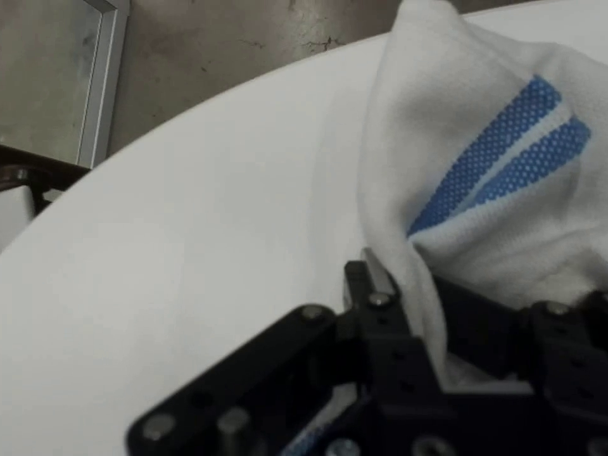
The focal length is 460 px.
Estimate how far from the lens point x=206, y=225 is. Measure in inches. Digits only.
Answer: 9.5
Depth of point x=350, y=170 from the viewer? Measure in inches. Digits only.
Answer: 8.3
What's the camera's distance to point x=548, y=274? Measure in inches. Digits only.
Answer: 5.6
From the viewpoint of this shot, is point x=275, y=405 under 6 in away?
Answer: yes
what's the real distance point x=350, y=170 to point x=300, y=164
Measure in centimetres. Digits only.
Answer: 2.6
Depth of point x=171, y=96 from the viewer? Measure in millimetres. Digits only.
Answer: 1364
